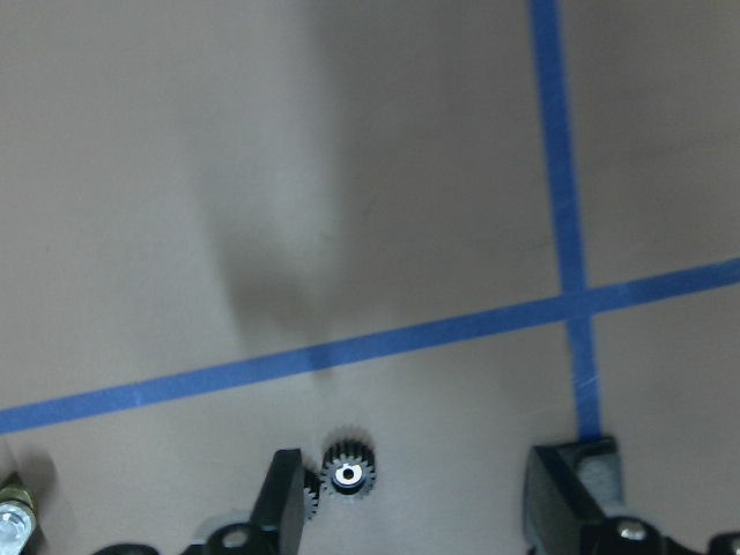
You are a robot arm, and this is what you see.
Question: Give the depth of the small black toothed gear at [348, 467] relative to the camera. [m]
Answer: 0.21

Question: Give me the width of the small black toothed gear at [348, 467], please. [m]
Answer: 0.02

